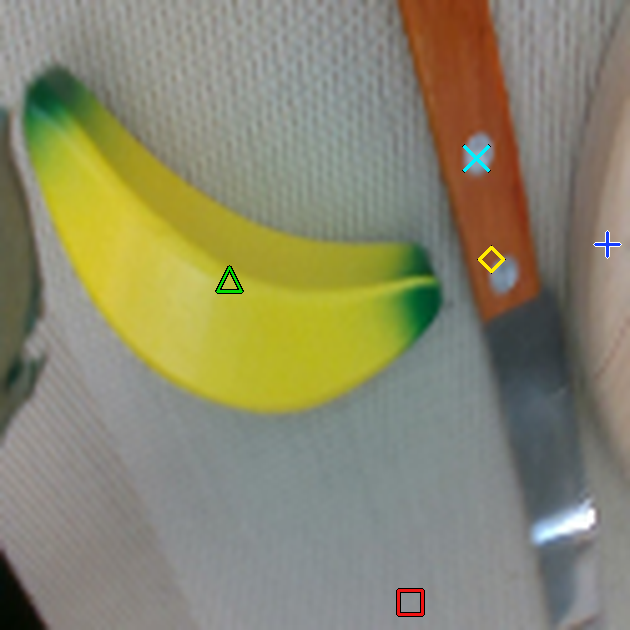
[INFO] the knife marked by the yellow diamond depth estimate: 14 centimeters
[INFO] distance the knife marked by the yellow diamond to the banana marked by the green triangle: 6 centimeters
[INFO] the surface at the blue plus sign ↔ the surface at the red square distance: 9 centimeters
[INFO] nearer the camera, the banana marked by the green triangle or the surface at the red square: the banana marked by the green triangle
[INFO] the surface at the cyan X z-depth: 14 centimeters
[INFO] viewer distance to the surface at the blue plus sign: 13 centimeters
